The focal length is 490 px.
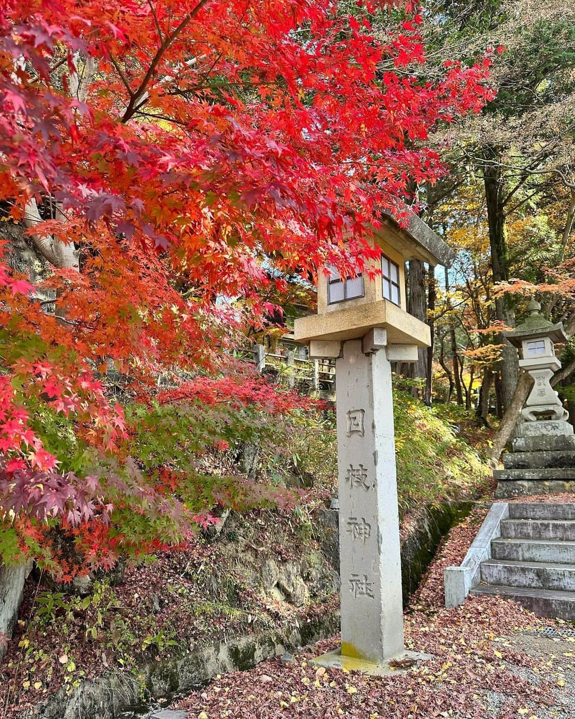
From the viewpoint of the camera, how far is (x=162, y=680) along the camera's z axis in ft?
15.9

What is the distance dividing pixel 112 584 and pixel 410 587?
13.3ft

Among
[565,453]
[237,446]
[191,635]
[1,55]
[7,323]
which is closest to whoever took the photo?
[1,55]

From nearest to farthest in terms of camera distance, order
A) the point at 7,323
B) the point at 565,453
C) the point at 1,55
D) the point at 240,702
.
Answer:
the point at 1,55, the point at 7,323, the point at 240,702, the point at 565,453

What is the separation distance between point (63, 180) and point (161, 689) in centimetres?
485

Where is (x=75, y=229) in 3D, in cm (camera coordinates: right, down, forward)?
(-162, -99, 374)

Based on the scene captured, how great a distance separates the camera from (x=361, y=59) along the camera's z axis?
3.67 m

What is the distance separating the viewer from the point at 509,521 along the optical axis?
24.8ft

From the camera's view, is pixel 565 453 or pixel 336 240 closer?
pixel 336 240

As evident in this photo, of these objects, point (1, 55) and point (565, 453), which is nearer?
point (1, 55)

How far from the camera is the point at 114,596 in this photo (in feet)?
17.3

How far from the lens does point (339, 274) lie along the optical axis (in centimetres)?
406

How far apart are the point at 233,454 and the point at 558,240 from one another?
12.9 metres

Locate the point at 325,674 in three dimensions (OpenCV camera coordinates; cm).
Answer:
(32, 268, 418)

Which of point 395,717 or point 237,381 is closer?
point 395,717

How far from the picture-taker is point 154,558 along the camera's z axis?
14.3ft

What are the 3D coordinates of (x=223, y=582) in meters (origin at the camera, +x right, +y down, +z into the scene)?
(-0.78, 2.74, 6.02)

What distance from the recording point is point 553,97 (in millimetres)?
11359

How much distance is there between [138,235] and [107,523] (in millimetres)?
2492

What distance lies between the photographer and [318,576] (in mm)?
6891

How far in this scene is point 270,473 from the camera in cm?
753

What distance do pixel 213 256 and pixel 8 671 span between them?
4.17 m

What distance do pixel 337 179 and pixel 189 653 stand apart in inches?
191
